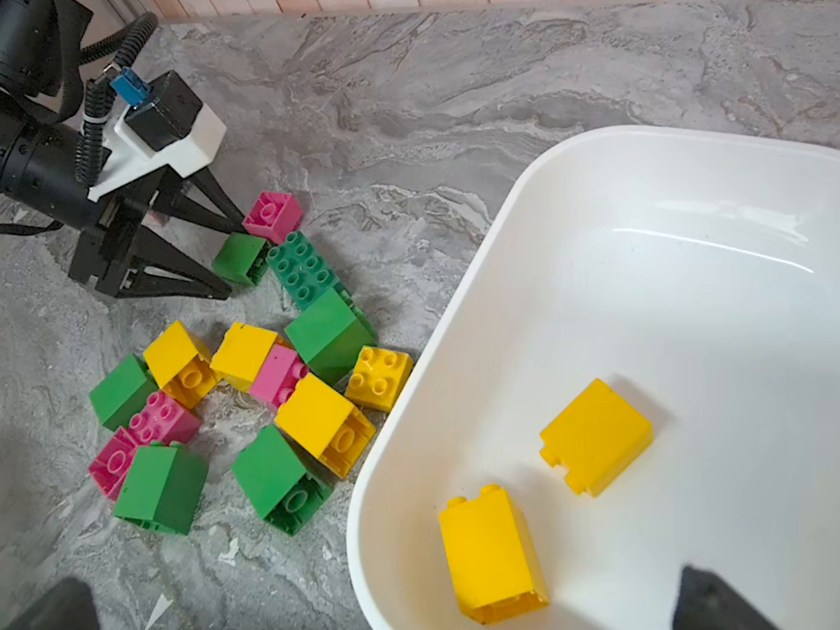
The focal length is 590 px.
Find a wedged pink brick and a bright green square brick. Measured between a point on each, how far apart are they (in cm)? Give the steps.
Wedged pink brick: at (275, 216), depth ≈ 44.2 cm
Bright green square brick: at (169, 474), depth ≈ 33.9 cm
Difference in the image plane ≈ 15.2 cm
Depth difference = 44.2 − 33.9 = 10.3 cm
Total distance = √(difference in the image plane² + depth difference²) = √(15.2² + 10.3²) = 18.4 cm
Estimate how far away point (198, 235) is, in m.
0.501
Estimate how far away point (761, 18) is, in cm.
38.6
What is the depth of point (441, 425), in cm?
27.9
